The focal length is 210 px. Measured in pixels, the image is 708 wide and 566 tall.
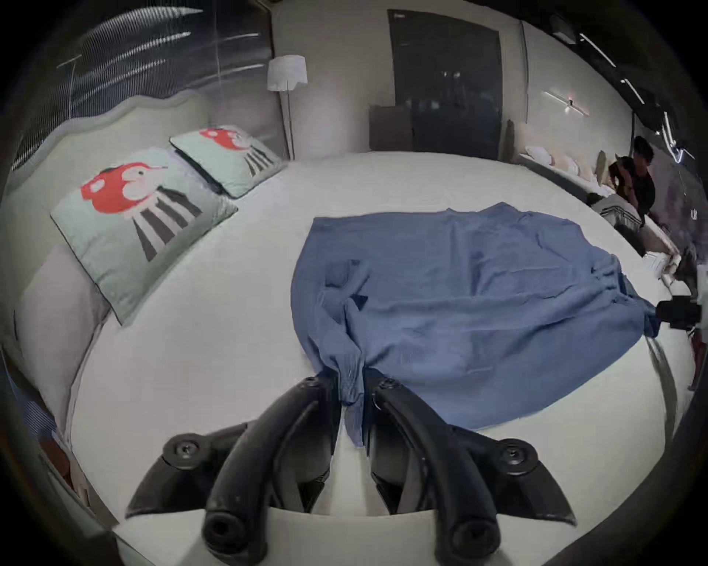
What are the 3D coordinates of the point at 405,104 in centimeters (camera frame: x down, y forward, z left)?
(-210.3, 184.3, -60.0)

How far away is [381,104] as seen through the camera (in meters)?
1.858

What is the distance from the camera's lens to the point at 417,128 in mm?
2035

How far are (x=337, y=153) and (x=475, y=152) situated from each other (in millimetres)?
1840

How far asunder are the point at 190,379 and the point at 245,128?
2019 millimetres

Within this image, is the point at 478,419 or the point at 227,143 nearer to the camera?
the point at 478,419

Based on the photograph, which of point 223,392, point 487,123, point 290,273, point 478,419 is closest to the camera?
point 478,419

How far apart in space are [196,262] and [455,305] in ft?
1.444

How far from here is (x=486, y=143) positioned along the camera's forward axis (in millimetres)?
2029

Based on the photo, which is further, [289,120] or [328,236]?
[289,120]

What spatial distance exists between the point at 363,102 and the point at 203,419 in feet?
9.198

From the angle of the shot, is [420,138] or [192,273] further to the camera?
[420,138]

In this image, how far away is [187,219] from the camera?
0.350 metres

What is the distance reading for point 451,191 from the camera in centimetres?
48.0

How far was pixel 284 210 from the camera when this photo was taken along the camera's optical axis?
1.478 feet

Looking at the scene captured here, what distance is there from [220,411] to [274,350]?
0.274 ft

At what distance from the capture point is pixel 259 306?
0.237m

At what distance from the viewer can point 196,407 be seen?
143 mm

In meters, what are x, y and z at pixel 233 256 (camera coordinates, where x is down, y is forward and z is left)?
(-0.045, 0.328, 0.212)

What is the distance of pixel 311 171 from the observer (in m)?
0.741

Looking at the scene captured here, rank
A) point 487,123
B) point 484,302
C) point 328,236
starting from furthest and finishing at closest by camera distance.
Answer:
1. point 487,123
2. point 328,236
3. point 484,302

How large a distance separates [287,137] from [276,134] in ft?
0.824

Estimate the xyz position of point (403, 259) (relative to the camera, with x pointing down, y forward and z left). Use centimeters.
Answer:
(-3.0, 26.9, -6.5)
